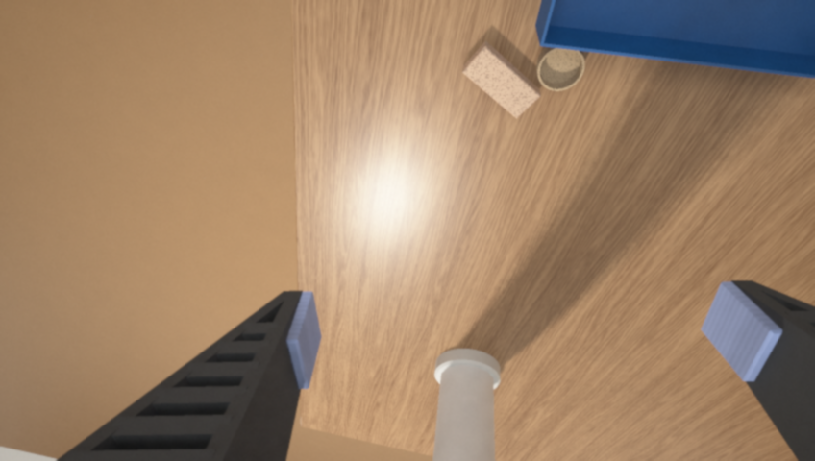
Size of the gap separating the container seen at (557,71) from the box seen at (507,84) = 7 mm
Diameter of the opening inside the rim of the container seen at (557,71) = 29 mm
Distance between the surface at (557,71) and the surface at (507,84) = 37 mm
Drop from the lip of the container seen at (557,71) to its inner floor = 10 mm
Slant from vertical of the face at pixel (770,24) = 90°
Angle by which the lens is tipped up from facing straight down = 42°
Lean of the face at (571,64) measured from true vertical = 90°
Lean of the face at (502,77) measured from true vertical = 90°
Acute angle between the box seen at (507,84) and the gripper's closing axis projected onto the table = 39°
